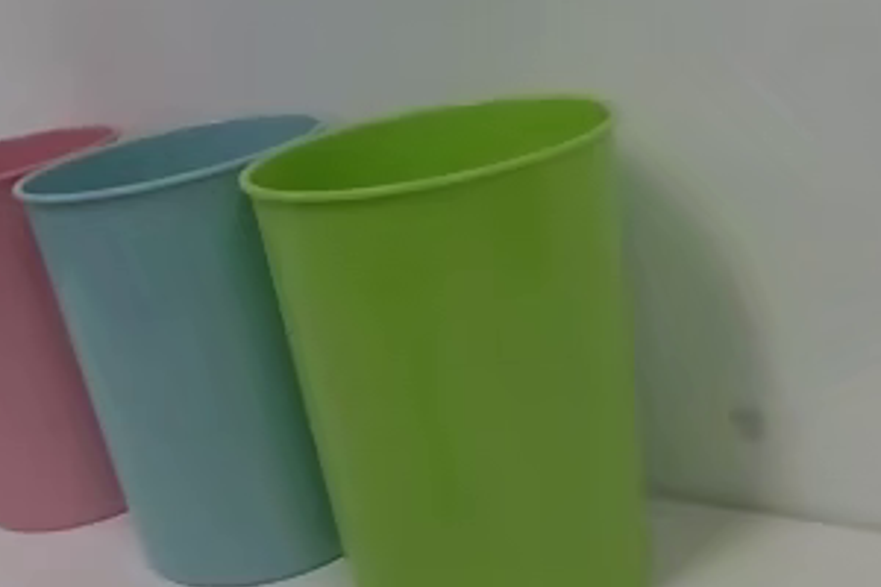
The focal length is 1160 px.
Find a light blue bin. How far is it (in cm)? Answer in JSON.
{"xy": [162, 283], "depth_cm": 55.0}
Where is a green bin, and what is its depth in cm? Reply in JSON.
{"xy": [459, 333], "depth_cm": 45.6}
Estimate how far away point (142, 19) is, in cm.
70.0
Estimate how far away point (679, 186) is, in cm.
54.4
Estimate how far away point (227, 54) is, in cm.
67.3
